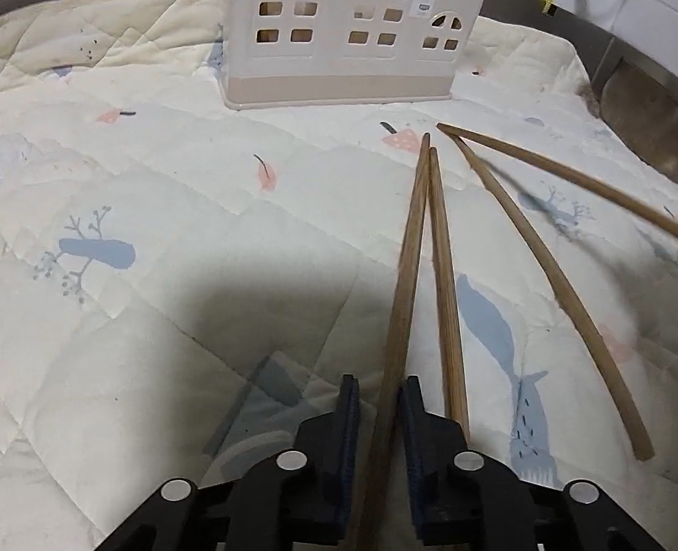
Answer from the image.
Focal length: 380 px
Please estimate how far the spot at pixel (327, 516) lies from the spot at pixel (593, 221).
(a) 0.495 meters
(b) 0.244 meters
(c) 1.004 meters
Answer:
(b)
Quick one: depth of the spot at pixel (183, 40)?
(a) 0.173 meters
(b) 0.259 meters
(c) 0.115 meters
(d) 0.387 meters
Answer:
(b)
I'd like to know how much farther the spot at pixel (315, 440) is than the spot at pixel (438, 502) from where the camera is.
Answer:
0.021 meters
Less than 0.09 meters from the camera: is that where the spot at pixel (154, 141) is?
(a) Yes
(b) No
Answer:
(b)
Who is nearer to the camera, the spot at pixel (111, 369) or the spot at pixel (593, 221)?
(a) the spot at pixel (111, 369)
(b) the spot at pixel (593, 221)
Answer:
(a)
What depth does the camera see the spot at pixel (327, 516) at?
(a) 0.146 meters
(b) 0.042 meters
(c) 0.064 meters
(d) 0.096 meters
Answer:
(c)
